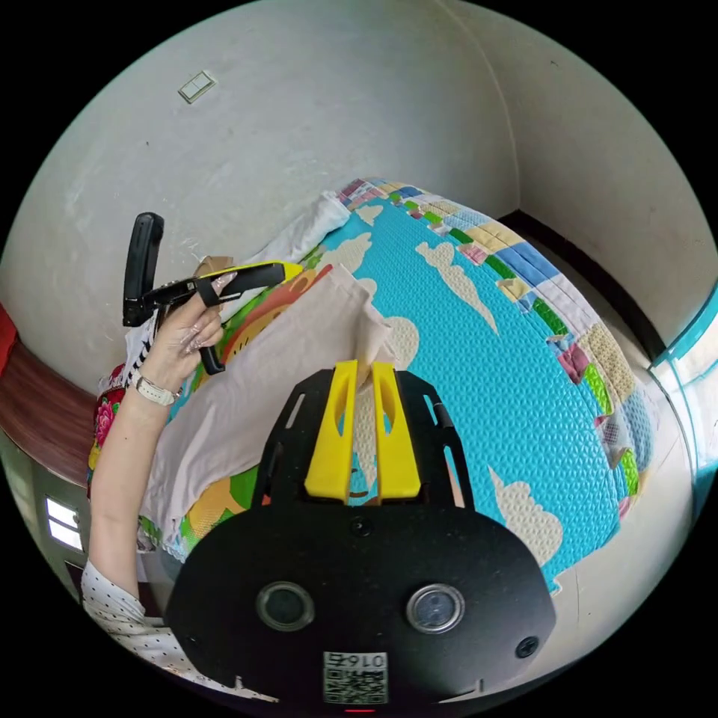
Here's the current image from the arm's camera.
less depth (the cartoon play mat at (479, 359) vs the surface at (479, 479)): The surface at (479, 479)
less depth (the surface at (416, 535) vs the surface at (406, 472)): The surface at (416, 535)
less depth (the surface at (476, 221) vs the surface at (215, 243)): The surface at (476, 221)
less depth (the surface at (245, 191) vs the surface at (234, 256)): The surface at (245, 191)
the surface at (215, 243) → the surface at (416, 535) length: 1.179 m
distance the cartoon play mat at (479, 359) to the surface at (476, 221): 0.356 m
